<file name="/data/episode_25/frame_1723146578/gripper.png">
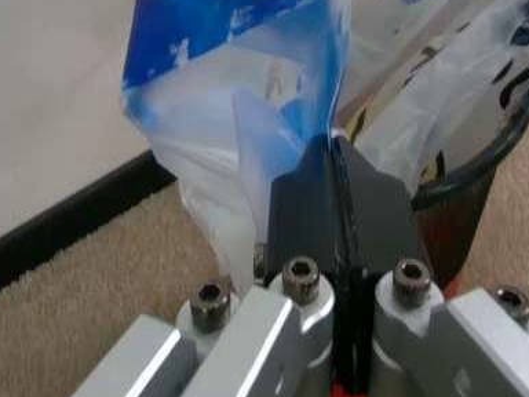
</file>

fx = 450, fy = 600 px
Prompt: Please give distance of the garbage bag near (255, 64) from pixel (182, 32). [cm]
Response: Close to 2.3 centimeters.

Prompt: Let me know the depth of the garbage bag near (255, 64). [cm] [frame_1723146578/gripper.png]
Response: I'd estimate 13.2 centimeters.

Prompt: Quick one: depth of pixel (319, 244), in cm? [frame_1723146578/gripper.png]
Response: Depth: 9.8 centimeters.

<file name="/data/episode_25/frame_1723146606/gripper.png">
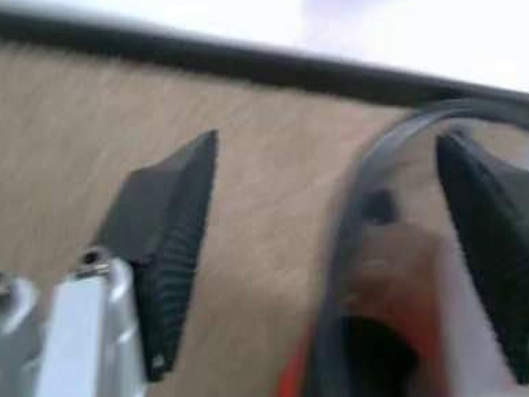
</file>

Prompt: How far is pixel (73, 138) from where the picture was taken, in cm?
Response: Around 51.4 centimeters.

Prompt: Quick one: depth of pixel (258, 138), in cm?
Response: Maybe 56.0 centimeters.

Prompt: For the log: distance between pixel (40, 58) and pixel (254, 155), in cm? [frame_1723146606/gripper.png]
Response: Roughly 26.5 centimeters.

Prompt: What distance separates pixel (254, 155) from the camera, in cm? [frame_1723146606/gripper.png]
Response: 55.0 centimeters, roughly.

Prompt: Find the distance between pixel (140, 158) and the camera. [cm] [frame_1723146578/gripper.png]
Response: Looks like 57.2 centimeters.

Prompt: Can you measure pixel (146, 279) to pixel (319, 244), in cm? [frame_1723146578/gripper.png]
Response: roughly 46.5 centimeters

